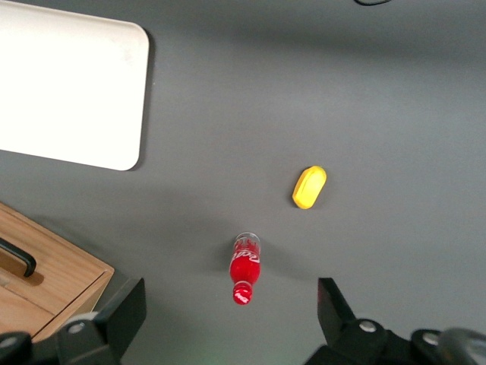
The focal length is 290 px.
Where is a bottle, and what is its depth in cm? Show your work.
Location: (245, 260)
Edge pixels: (229, 268), (260, 268)
Span in pixels = 260 - 229 = 31 px
Real span ~ 5.1 cm
Depth = focal length * real span / span in pixels = 290 * 5.1 / 31 = 47.7 cm
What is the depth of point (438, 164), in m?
0.556
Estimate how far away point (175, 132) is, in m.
0.555
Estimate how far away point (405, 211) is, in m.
0.576
